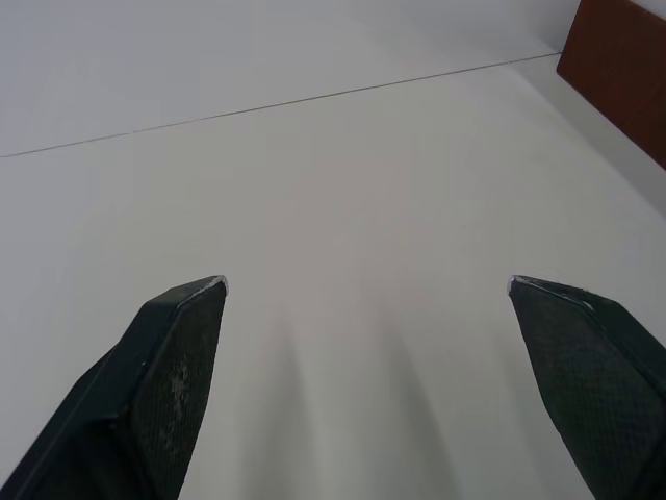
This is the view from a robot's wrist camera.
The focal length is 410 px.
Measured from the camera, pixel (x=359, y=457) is 5.0 inches away.
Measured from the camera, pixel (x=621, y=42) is 8.2 inches away.
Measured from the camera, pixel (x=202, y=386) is 3.2 inches away.
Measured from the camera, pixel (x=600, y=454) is 2.6 inches away.
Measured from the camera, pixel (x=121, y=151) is 8.9 inches away.
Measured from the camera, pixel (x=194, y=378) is 3.0 inches away.
